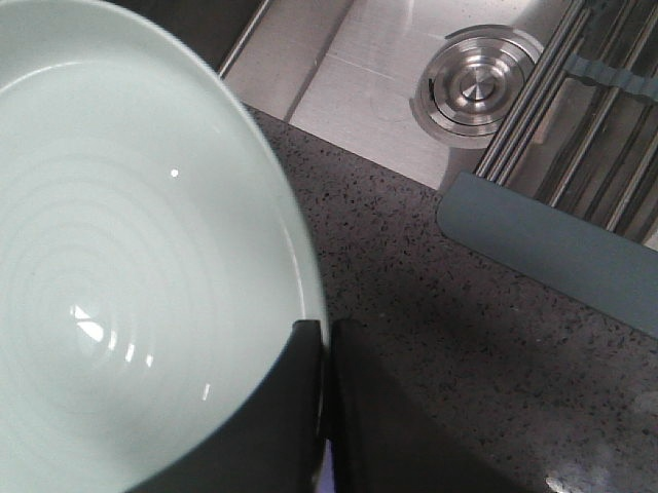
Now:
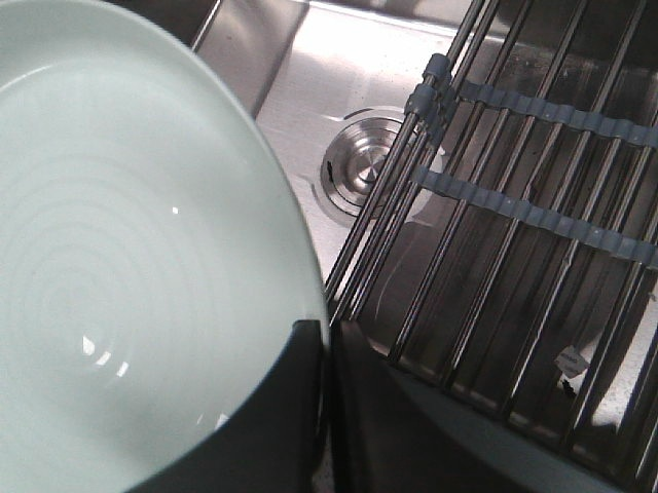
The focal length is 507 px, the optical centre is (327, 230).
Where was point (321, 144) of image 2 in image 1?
[421, 62]
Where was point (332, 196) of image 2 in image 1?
[433, 114]
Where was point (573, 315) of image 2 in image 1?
out of view
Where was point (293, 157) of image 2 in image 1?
[391, 74]
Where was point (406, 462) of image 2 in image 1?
on the gripper
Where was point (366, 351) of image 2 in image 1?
on the gripper
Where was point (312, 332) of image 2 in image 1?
on the gripper
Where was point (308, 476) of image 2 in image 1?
on the gripper
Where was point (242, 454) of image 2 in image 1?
on the gripper
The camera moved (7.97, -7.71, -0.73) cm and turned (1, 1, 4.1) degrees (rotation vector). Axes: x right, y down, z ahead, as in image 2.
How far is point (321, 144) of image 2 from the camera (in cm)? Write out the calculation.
In image 1: (421, 62)
Lens distortion: small
Without the rotation = (421, 62) rotated by (-1, -1, -4.1) degrees = (400, 66)
Shift in x = 400 - 321 = 79 px
Pixels from centre = 400 - 327 = 73 px
Depth = (focal length * move right - pixels from centre * move ahead) / shift = (507 * 7.97 - 73 * (-0.73)) / 79 = (4040.79 - (-53.29)) / 79 = 4094.08 / 79 = 51.8 cm
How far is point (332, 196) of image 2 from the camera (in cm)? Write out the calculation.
In image 1: (433, 114)
Lens distortion: small
Without the rotation = (433, 114) rotated by (-1, -1, -4.1) degrees = (415, 117)
Shift in x = 415 - 332 = 83 px
Pixels from centre = 415 - 327 = 88 px
Depth = (focal length * move right - pixels from centre * move ahead) / shift = (507 * 7.97 - 88 * (-0.73)) / 83 = (4040.79 - (-64.24)) / 83 = 4105.03 / 83 = 49.5 cm
